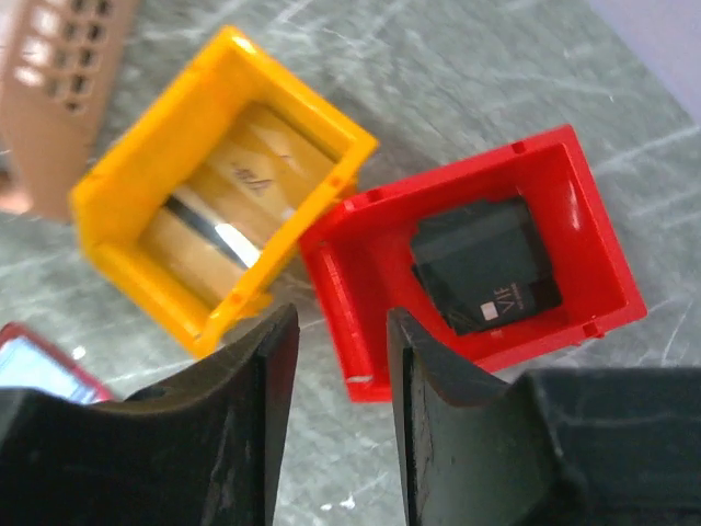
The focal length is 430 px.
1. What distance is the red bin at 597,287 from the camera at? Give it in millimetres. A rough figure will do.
Roughly 263 millimetres
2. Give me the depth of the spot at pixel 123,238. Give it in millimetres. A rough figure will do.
Roughly 303 millimetres
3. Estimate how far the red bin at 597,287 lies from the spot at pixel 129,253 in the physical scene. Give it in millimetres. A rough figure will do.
Roughly 306 millimetres
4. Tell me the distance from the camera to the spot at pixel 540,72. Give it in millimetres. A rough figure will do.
Roughly 336 millimetres
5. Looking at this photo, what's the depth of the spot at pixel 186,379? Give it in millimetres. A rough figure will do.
Roughly 85 millimetres
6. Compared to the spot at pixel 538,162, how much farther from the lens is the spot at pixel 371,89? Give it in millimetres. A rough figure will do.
Roughly 72 millimetres
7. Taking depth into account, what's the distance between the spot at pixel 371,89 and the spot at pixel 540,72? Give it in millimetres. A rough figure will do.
Roughly 133 millimetres
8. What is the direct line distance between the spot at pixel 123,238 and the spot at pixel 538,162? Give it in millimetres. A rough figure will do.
Roughly 284 millimetres
